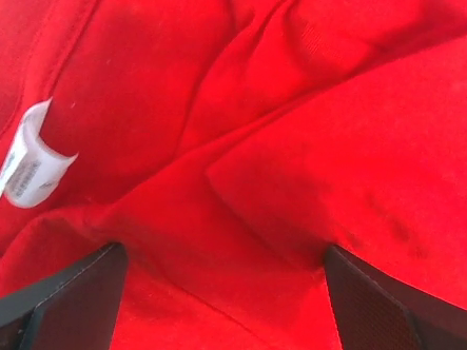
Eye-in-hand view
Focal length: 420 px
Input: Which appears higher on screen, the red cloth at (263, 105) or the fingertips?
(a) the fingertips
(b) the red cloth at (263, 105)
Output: b
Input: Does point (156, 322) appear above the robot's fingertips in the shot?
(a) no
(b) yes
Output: a
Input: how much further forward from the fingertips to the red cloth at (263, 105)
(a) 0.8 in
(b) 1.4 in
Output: a
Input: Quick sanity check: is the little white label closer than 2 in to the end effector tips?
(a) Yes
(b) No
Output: b
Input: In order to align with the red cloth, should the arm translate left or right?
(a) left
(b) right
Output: b
